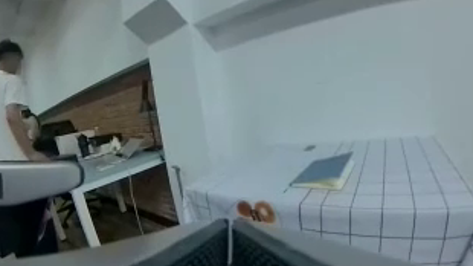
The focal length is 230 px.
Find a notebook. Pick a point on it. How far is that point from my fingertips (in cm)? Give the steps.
Where the fingertips would meet: at (219, 212), depth ≈ 10.7 cm
Notebook: at (324, 175), depth ≈ 60.5 cm
Ahead = object depth - fingertip depth = 60.5 - 10.7 = 49.8 cm
Right of the fingertips ≈ 25.8 cm
Down from the fingertips ≈ 14.5 cm
Straight-line distance = sqrt(ahead^2 + right^2 + down^2) = sqrt(49.8^2 + 25.8^2 + 14.5^2) = 57.9 cm
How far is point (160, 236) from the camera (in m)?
0.091
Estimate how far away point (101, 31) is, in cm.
190.3
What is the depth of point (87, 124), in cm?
253.6
